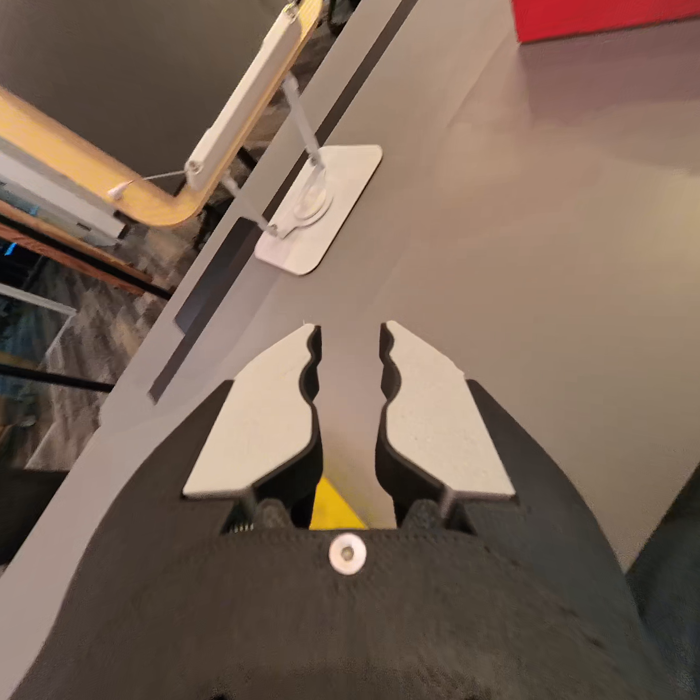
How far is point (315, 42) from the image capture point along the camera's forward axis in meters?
2.373

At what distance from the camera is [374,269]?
0.369 m

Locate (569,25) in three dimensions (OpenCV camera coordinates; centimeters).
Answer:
(24.0, -35.4, 32.0)

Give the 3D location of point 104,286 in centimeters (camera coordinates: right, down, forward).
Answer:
(-258.9, -66.7, 309.7)

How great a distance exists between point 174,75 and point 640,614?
0.609 metres

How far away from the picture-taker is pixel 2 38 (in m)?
0.291

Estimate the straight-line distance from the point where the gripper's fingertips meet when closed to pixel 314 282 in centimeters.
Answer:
29.3

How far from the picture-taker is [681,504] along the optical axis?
216mm

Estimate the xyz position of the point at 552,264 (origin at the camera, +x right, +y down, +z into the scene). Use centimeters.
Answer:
(18.2, -7.7, 26.3)

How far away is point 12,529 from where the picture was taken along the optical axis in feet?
2.729

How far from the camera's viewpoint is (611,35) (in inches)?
12.03

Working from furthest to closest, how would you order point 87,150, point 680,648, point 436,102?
point 436,102, point 87,150, point 680,648

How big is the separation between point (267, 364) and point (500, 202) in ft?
1.059

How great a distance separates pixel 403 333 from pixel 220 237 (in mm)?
619

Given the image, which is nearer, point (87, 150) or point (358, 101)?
point (87, 150)

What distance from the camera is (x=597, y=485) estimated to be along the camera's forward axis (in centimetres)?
20.2

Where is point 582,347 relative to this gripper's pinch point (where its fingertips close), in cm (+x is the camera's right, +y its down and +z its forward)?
(18.3, 0.9, 8.9)

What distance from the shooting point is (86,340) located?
2844mm

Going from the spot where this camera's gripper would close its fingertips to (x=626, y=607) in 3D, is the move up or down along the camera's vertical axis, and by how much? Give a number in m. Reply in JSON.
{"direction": "down", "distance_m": 0.051}

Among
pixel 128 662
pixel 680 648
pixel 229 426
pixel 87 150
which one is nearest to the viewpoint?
pixel 128 662

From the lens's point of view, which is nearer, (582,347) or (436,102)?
(582,347)

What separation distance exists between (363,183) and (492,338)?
302 mm

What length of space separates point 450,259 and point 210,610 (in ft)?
1.093

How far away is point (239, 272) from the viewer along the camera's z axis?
0.530m

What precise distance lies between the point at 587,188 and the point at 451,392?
1.006 feet

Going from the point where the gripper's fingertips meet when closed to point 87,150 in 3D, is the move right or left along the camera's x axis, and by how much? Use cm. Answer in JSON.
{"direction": "left", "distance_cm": 26.9}

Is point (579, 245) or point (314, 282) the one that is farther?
point (314, 282)
